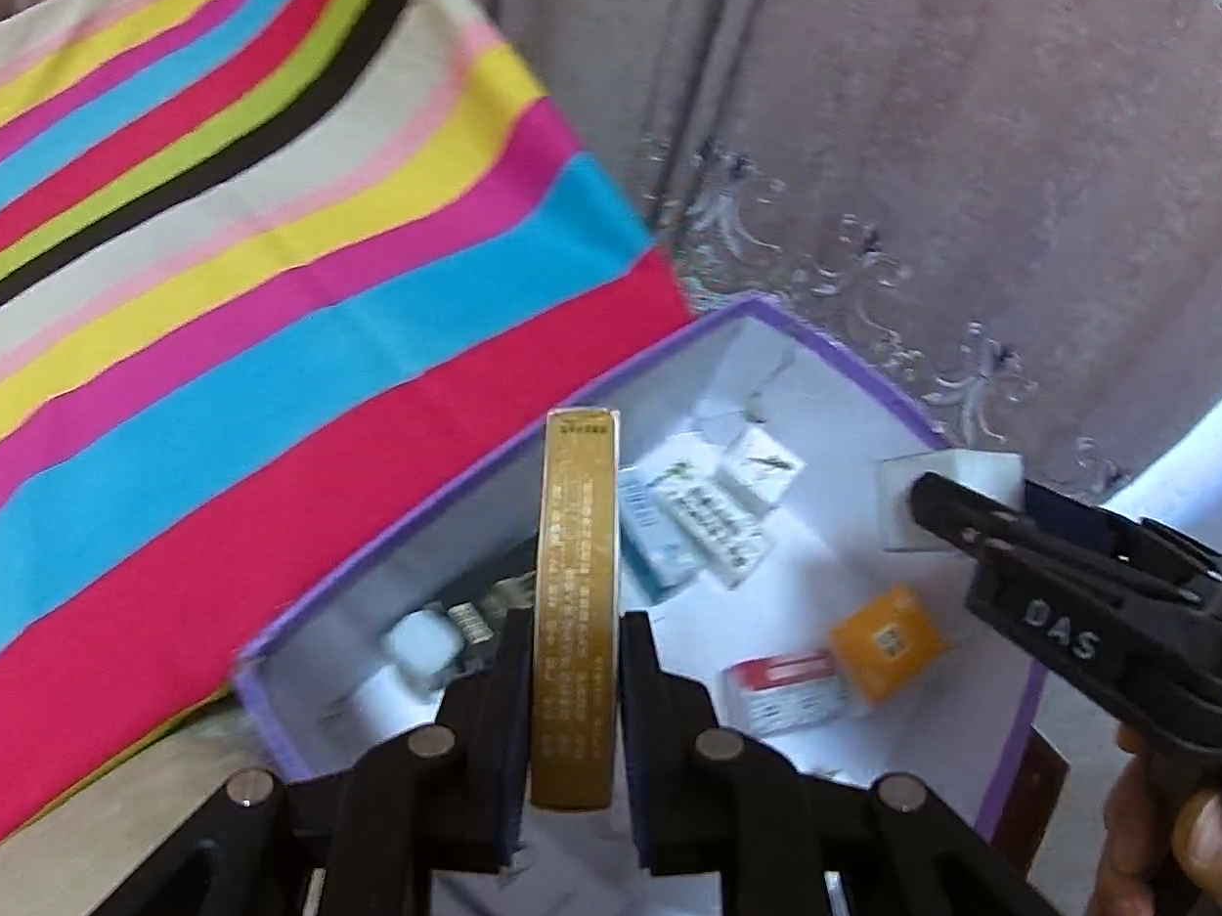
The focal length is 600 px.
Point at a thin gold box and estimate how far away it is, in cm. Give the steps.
Position in the image: (574, 605)
Edge pixels: (533, 608), (618, 611)
Span in the image = √((618 − 533)² + (611 − 608)²) = 85 px
True span ≈ 1.5 cm
Distance = focal length × true span / span in the image = 600 × 1.5 / 85 = 10.6 cm
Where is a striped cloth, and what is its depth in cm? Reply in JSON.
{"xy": [181, 331], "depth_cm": 23.9}
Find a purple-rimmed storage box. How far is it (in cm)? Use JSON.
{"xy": [816, 346], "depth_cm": 29.5}
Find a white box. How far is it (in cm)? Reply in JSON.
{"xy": [978, 473], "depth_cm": 17.2}
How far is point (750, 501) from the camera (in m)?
0.334
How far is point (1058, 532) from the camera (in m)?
0.159
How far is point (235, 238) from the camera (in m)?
0.282
